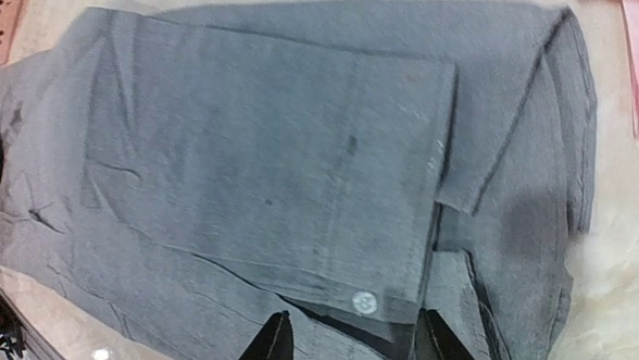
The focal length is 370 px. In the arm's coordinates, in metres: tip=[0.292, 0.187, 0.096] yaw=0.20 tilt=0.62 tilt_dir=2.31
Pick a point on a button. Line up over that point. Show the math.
Button: pixel (363, 299)
Where the gripper would land: (408, 265)
Error right in the picture ≈ -0.022 m
Error up in the picture ≈ -0.019 m
Picture right, in the arm's axes = (cos(yaw), sin(yaw)) = (cos(0.20), sin(0.20)) = (0.980, 0.199)
Picture up, in the arm's axes = (-sin(yaw), cos(yaw)) = (-0.199, 0.980)
Move = error right · picture right + error up · picture up = -0.022 · (0.980, 0.199) + (-0.019) · (-0.199, 0.980) = (-0.018, -0.023) m
Goal = tip + move = (0.292, 0.187) + (-0.018, -0.023) = (0.274, 0.164) m
Distance to move = √((-0.018)² + (-0.023)²) = 0.029 m
Lined up already (within 0.02 m)? 0.029 ≥ 0.02, so no
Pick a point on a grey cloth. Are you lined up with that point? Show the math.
Grey cloth: pixel (221, 166)
Where the gripper would land: (408, 265)
Error right in the picture ≈ -0.111 m
Error up in the picture ≈ 0.047 m
Picture right, in the arm's axes = (cos(yaw), sin(yaw)) = (cos(0.20), sin(0.20)) = (0.980, 0.199)
Picture up, in the arm's axes = (-sin(yaw), cos(yaw)) = (-0.199, 0.980)
Move = error right · picture right + error up · picture up = -0.111 · (0.980, 0.199) + 0.047 · (-0.199, 0.980) = (-0.118, 0.024) m
Goal = tip + move = (0.292, 0.187) + (-0.118, 0.024) = (0.174, 0.211) m
Distance to move = √((-0.118)² + 0.024²) = 0.120 m
Lined up (within 0.02 m)? 0.120 ≥ 0.02, so no
